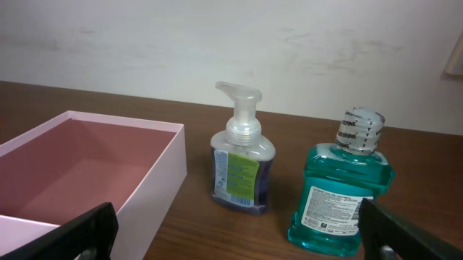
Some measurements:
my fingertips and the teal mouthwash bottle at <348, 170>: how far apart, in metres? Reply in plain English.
Straight-line range from the fingertips to the teal mouthwash bottle at <348, 170>: 0.155 metres.

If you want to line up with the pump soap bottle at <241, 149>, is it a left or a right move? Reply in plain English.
In the photo, the pump soap bottle at <241, 149> is found to the right of the gripper.

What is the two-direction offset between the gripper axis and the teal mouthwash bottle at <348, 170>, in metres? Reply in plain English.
The in-plane displacement from the gripper axis to the teal mouthwash bottle at <348, 170> amounts to 0.105 metres to the right and 0.049 metres down.

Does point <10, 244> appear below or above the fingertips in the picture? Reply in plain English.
Point <10, 244> appears below the fingertips in the picture.

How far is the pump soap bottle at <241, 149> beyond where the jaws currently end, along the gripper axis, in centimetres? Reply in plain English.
The fingertips would draw level with the pump soap bottle at <241, 149> after a forward move of 16.4 centimetres.

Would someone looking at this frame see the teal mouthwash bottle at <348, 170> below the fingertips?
No.

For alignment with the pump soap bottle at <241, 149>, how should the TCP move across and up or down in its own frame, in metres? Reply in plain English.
The alignment correction needed for the pump soap bottle at <241, 149> in the gripper's own frame is 0.013 metres to the right and 0.062 metres down.

